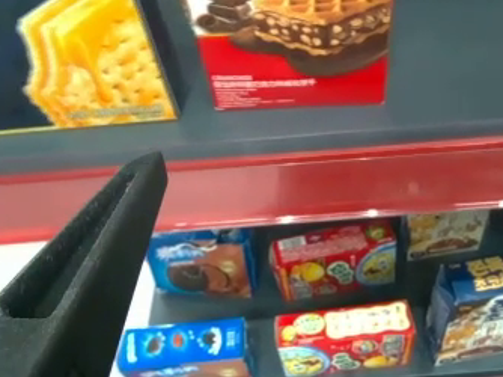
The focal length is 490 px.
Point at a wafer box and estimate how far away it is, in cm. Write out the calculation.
Position in the image: (294, 8)
Endpoints: (189, 17), (390, 17)
Apparent span = 390 − 189 = 201 px
Physical span ≈ 9.3 cm
Distance from the camera = focal length × physical span ÷ apparent span = 490 × 9.3 ÷ 201 = 22.7 cm
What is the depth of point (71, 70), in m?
0.239
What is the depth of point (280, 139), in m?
0.252
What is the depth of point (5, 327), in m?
0.076
